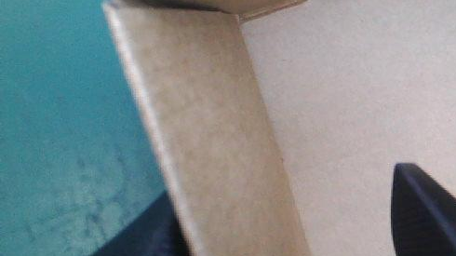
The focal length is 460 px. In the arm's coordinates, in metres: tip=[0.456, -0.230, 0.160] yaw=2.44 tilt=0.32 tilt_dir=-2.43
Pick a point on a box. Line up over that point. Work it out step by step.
Box: at (410, 23)
Where the gripper would land: (289, 148)
Error right in the picture ≈ 0.053 m
Error up in the picture ≈ 0.050 m
Picture right, in the arm's axes = (cos(yaw), sin(yaw)) = (cos(2.44), sin(2.44)) = (-0.764, 0.645)
Picture up, in the arm's axes = (-sin(yaw), cos(yaw)) = (-0.645, -0.764)
Move = error right × picture right + error up × picture up = 0.053 × (-0.764, 0.645) + 0.050 × (-0.645, -0.764) = (-0.073, -0.004) m
New position = tip + move = (0.456, -0.230) + (-0.073, -0.004) = (0.383, -0.234) m
Length of the move = √((-0.073)² + (-0.004)²) = 0.073 m
Lined up to begin with (within 0.02 m)? 0.073 ≥ 0.02, so no
